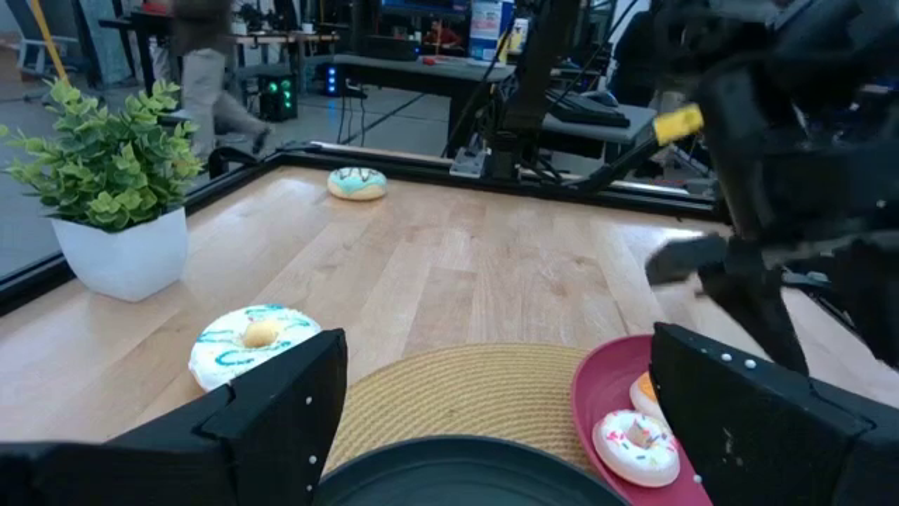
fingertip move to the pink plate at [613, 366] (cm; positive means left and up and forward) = [-11.0, -13.9, 19.9]
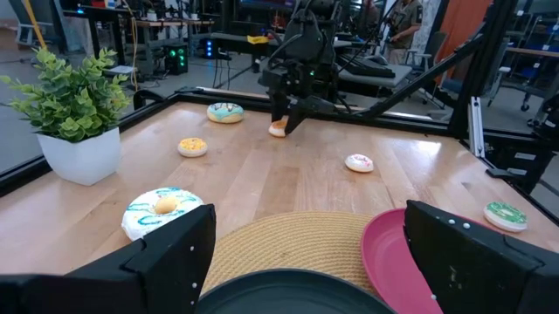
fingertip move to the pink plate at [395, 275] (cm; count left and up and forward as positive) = [-10.5, -15.2, 13.3]
